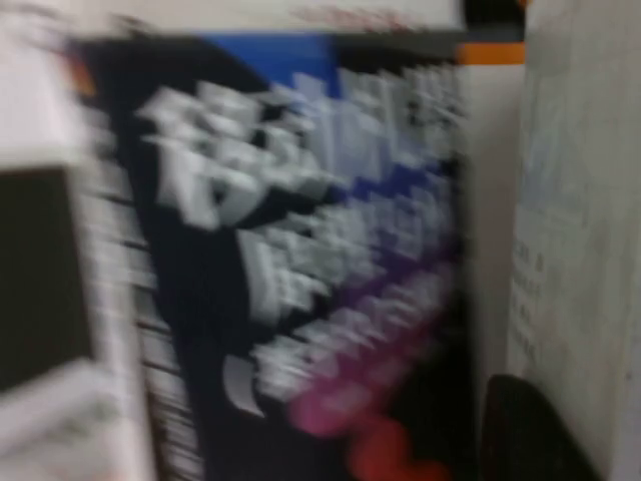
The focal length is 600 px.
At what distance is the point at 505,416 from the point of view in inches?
3.77

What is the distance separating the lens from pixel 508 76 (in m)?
0.223

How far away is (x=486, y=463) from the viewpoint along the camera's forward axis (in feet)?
0.368

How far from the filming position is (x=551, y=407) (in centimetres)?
9.7

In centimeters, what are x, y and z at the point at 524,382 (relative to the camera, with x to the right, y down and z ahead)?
(3.7, 2.3, 10.6)

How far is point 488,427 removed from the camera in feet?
0.364

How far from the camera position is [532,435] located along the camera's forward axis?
0.088 metres

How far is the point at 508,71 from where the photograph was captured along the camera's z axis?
22.3 centimetres

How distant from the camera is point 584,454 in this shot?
8.3cm

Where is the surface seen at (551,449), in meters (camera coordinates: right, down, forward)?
(0.033, 0.028, 0.084)

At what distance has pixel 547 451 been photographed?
8.3 cm
